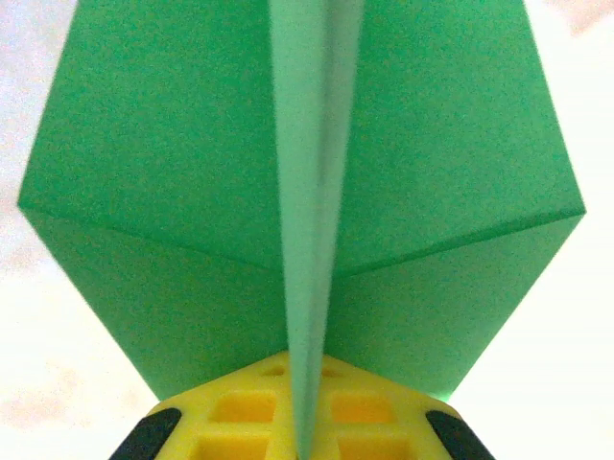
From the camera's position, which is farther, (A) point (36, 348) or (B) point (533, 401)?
(B) point (533, 401)

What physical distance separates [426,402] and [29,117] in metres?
0.126

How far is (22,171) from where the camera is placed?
11.0 centimetres

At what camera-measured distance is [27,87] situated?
106mm

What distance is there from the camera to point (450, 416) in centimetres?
6.4

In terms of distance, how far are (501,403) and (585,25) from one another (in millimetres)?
133

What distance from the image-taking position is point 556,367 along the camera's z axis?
141mm

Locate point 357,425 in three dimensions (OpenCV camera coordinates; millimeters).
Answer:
(9, 31, 61)

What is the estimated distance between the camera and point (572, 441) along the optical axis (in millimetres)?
149

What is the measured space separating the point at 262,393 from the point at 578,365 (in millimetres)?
135

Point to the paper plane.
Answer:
(182,182)

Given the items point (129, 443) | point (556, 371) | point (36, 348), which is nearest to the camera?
point (129, 443)

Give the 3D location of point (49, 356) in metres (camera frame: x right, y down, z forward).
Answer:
(-0.082, 0.040, 0.122)

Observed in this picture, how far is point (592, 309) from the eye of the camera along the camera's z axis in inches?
5.43

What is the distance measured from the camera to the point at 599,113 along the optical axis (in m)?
0.124

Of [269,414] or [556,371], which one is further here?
[556,371]

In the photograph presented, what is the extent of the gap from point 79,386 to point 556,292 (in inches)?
6.68

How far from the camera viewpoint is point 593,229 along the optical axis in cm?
13.2
